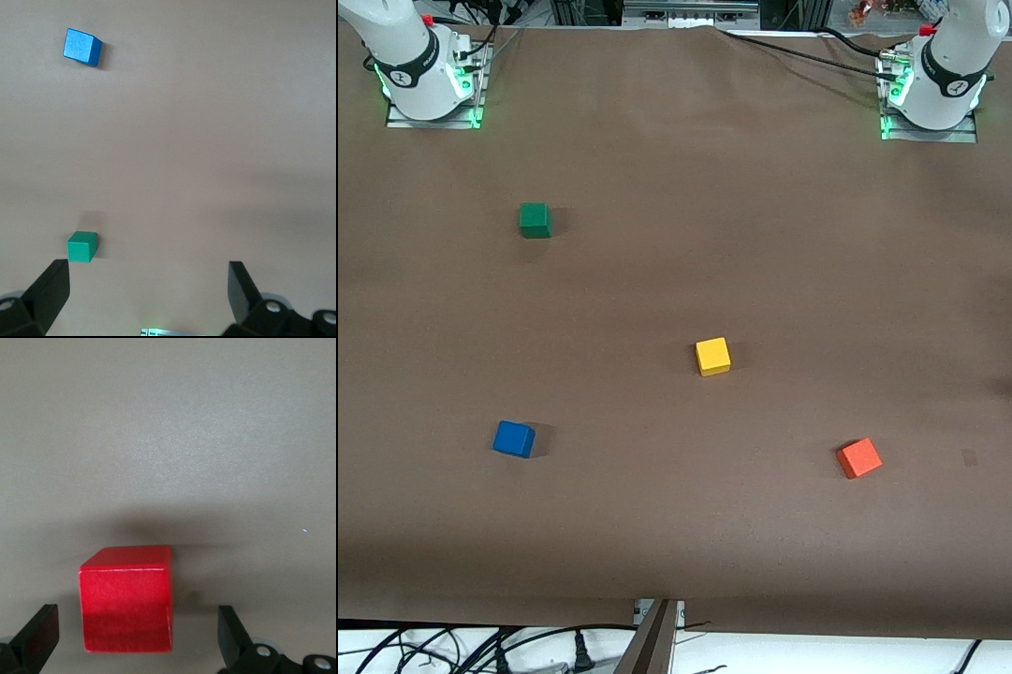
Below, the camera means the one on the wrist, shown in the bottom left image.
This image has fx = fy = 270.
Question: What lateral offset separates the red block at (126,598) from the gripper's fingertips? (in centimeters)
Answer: left: 0.4

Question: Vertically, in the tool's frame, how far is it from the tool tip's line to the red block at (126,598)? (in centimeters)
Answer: up: 2.1

